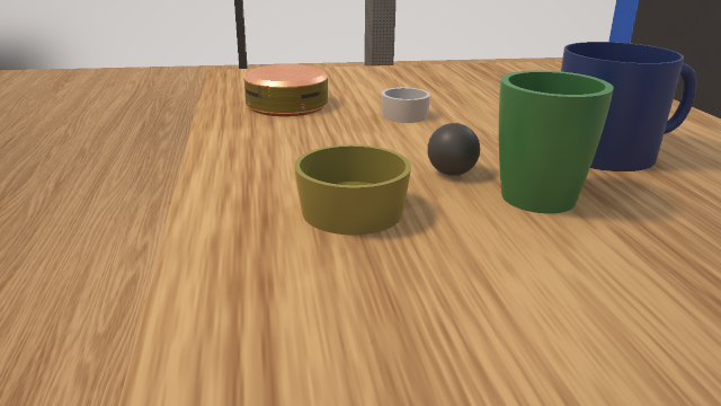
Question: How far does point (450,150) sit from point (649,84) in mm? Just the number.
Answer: 156

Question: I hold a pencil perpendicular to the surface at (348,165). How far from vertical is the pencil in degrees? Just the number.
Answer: 83

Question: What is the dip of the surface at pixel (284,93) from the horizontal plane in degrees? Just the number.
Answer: 89

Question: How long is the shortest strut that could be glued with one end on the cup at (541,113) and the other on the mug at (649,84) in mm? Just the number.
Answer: 44

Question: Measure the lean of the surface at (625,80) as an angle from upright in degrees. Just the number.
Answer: 1

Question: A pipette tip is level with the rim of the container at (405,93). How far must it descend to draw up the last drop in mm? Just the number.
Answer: 17

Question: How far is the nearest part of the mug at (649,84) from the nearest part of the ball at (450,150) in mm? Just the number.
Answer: 82

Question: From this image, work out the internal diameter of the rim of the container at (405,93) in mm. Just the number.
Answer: 42

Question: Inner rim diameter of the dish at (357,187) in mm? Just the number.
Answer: 68

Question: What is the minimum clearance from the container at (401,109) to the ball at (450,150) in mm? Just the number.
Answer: 109

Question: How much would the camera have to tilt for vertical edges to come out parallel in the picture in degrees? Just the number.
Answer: 25

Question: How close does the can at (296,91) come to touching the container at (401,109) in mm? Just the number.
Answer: 59

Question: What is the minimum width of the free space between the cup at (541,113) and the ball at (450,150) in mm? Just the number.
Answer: 21

